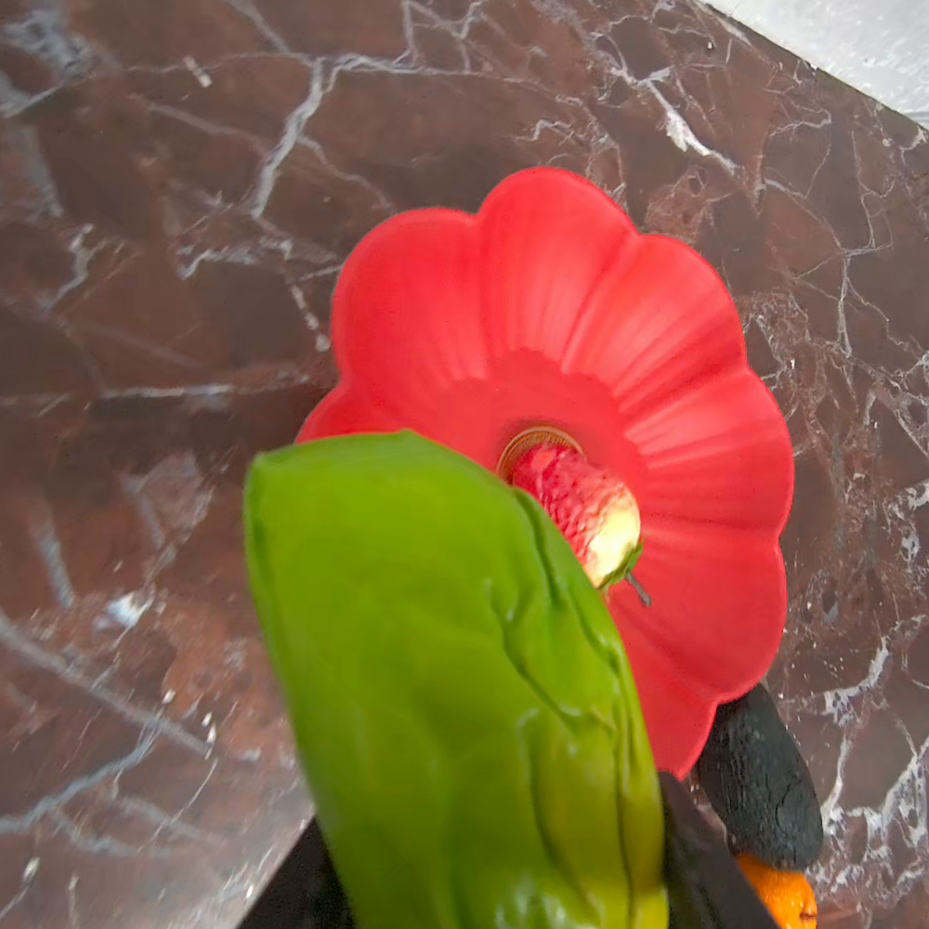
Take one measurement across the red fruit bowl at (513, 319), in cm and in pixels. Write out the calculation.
True size: about 25.5 cm
Edge pixels: (372, 232), (786, 607)
Apparent size = sqrt((786 - 372)^2 + (607 - 232)^2) = 559 px
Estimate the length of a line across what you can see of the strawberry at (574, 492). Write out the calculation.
True size: about 6.7 cm
Edge pixels: (535, 445), (634, 564)
Apparent size = sqrt((634 - 535)^2 + (564 - 445)^2) = 155 px
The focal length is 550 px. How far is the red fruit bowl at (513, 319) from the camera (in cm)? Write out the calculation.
Distance = focal length * true size / apparent size = 550 * 25.5 / 559 = 25.1 cm
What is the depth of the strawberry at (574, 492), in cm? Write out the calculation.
Distance = focal length * true size / apparent size = 550 * 6.7 / 155 = 23.8 cm
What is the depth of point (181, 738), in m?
0.20
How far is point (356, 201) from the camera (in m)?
0.25
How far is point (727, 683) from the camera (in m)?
0.26
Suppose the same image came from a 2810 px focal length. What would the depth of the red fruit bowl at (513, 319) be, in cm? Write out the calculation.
Distance = focal length * true size / apparent size = 2810 * 25.5 / 559 = 128.2 cm
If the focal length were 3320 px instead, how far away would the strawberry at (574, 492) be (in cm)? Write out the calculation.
Distance = focal length * true size / apparent size = 3320 * 6.7 / 155 = 143.5 cm
